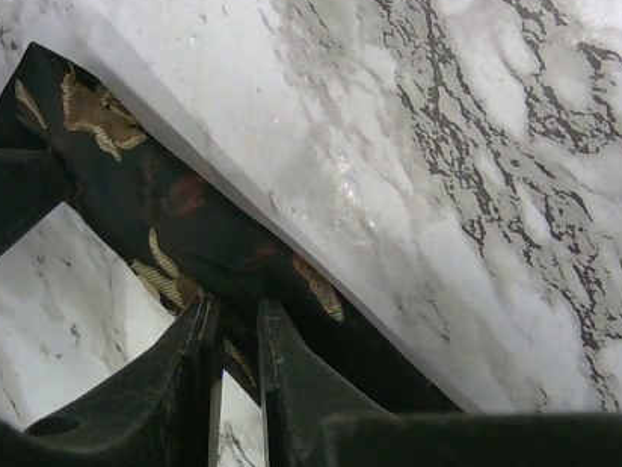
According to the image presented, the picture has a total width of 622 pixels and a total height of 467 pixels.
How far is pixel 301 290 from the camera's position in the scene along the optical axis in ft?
0.465

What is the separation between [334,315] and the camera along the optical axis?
14.0 cm

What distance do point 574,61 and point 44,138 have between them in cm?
12.7

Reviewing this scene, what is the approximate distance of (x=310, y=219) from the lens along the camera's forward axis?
147 millimetres

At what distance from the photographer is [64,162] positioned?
151mm

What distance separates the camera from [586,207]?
118 mm

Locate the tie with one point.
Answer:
(159, 209)

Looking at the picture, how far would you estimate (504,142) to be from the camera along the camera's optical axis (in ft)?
0.404

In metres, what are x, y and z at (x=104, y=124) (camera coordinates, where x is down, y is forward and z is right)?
(-0.028, 0.148, -0.053)

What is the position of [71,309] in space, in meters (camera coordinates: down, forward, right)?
(0.026, 0.195, -0.081)

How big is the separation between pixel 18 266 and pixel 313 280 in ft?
0.404

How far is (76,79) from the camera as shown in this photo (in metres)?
0.153

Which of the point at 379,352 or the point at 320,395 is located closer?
the point at 320,395

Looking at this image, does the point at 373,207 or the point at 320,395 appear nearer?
the point at 320,395

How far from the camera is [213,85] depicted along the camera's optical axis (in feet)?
0.505

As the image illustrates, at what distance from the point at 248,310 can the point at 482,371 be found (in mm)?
56

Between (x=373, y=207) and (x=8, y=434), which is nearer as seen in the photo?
(x=8, y=434)

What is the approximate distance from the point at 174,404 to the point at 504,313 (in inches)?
3.00
